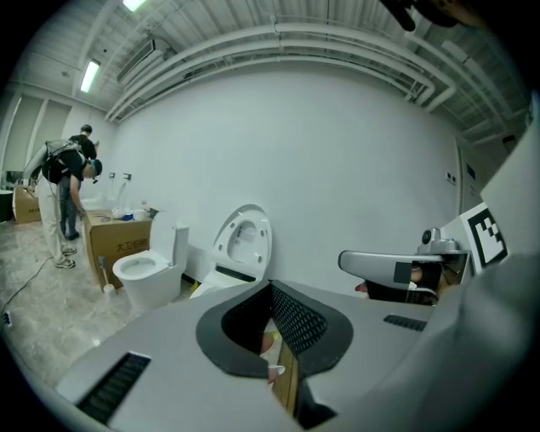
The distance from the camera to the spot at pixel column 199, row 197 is 113.9cm.
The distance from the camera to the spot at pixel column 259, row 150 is 101.4cm.
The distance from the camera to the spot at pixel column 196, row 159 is 114.8cm.
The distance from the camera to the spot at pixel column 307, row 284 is 94.9cm.
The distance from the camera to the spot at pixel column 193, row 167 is 115.6cm.
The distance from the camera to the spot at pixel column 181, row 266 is 94.6cm.
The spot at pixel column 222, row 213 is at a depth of 108.8cm.
